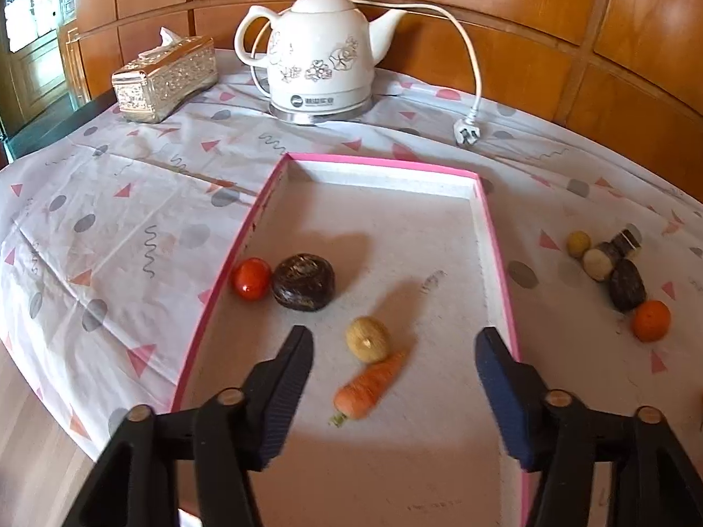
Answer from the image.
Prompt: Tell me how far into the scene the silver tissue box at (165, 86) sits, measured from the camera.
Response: 0.381 m.

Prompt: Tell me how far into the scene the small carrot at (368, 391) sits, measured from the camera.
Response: 0.165 m.

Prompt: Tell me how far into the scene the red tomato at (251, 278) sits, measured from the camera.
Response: 0.201 m.

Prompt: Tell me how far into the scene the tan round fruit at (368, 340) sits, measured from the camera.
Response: 0.184 m.

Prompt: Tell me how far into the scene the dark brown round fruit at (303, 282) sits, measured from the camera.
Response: 0.203 m.

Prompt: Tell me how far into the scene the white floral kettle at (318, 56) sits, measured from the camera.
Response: 0.340 m.

